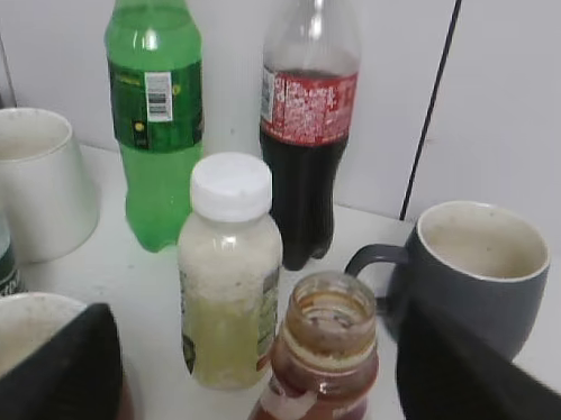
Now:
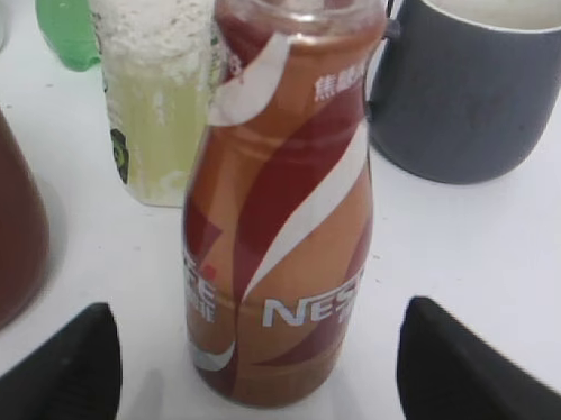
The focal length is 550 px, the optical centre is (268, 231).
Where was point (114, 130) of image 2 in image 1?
[185, 335]
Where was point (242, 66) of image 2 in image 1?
[285, 395]
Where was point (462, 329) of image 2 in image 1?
on the gripper
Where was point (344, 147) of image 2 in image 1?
out of view
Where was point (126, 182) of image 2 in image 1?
[191, 372]
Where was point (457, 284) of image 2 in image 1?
out of view
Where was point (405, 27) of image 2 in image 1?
[412, 258]
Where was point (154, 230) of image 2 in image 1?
[211, 413]
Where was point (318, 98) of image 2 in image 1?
[334, 416]
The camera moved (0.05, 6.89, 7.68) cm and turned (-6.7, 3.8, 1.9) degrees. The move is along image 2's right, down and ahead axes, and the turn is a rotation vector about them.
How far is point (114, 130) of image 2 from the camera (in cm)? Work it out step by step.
Match in image 1: (185, 335)
Lens distortion: small
With the camera's turn undone = (185, 335) rotated by (6.7, -3.8, -1.9) degrees = (151, 274)
Shift in y = 274 - 130 = 144 px
Pixels from centre = 274 - 231 = 43 px
Depth = (focal length * move down - pixels from centre * move ahead) / shift = (550 * 6.89 - 43 * 7.68) / 144 = (3789.5 - 330.24) / 144 = 3459.26 / 144 = 24.0 cm
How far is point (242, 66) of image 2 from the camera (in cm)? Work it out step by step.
Match in image 1: (285, 395)
Lens distortion: small
With the camera's turn undone = (285, 395) rotated by (6.7, -3.8, -1.9) degrees = (253, 327)
Shift in y = 327 - 66 = 261 px
Pixels from centre = 327 - 231 = 96 px
Depth = (focal length * move down - pixels from centre * move ahead) / shift = (550 * 6.89 - 96 * 7.68) / 261 = (3789.5 - 737.28) / 261 = 3052.22 / 261 = 11.7 cm
